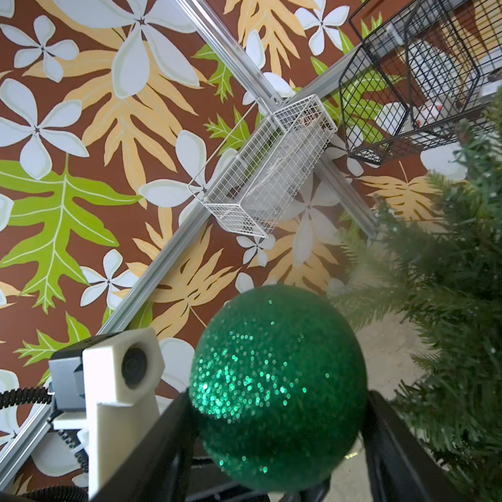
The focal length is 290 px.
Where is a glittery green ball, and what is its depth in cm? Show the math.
Location: (278, 385)
Edges: (195, 411), (365, 366)
Size in the image = √((365 − 195)² + (411 − 366)²) = 176 px
Real size ≈ 5.2 cm
Depth = focal length × real size ÷ size in the image = 290 × 5.2 ÷ 176 = 8.6 cm
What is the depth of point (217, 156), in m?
0.624
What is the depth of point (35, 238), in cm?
47.3
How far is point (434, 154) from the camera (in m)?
0.552
